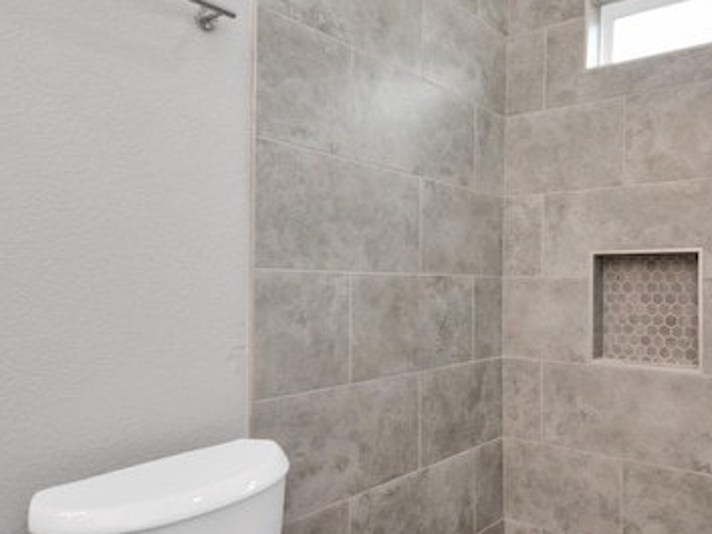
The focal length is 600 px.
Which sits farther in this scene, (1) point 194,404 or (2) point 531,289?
(2) point 531,289

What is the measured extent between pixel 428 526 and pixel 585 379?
711 millimetres

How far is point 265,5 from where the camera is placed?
1451 mm

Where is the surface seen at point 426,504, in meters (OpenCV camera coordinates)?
(0.22, 0.74, 1.83)

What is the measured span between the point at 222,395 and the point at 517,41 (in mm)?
1658

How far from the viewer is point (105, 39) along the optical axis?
121 cm

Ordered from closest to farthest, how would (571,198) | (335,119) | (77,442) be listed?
(77,442) → (335,119) → (571,198)

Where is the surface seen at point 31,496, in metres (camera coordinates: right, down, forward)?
(-0.54, 0.39, 1.10)

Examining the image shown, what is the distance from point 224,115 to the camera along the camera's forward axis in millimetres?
1379

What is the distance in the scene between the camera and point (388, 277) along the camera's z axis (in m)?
1.72

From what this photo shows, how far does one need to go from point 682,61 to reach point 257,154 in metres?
1.34

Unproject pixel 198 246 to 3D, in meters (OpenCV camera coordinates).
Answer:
(-0.32, -0.04, 1.33)

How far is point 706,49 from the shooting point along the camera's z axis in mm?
1695

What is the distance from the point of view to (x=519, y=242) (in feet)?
6.99

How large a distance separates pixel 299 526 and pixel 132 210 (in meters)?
0.84

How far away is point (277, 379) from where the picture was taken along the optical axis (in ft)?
4.75

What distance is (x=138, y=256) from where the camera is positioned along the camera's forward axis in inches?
48.9

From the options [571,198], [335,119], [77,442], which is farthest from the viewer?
[571,198]

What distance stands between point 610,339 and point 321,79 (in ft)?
4.19

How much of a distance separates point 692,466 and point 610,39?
1492mm

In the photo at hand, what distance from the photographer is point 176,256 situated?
1299 millimetres

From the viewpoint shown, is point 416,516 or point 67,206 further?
point 416,516
